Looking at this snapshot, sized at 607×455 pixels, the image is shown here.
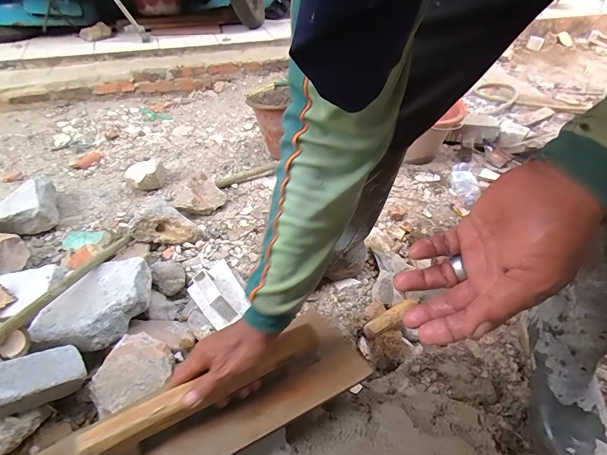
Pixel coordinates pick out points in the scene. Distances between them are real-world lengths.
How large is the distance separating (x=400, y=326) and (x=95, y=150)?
132.9 cm

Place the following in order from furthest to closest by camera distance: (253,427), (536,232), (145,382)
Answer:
(145,382)
(253,427)
(536,232)

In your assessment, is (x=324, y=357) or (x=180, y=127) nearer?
(x=324, y=357)

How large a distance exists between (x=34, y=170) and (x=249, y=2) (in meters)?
1.479

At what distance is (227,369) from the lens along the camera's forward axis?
0.418 meters

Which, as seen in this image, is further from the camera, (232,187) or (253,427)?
(232,187)

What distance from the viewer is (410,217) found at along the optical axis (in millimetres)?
1058

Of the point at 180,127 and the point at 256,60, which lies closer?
the point at 180,127

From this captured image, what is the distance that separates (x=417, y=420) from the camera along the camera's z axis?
0.523 m

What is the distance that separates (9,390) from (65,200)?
685 millimetres

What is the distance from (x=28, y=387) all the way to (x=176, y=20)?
2047 millimetres

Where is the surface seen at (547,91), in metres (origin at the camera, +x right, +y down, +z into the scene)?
(1.387, -0.775, 2.062)

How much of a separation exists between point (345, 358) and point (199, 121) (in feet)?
4.450

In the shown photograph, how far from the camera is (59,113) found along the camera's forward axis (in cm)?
162.8

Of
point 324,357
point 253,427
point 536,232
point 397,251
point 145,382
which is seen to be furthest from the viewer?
point 397,251

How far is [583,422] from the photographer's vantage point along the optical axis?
52.3 centimetres

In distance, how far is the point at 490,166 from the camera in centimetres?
129.4

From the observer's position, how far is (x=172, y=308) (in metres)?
0.848

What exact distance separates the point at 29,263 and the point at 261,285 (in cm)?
78.1

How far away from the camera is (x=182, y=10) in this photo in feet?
6.861

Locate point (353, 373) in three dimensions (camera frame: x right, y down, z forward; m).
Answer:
(0.068, 0.200, 0.495)

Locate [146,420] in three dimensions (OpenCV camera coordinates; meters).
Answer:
(-0.179, 0.219, 0.411)

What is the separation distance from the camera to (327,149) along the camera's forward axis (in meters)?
0.375
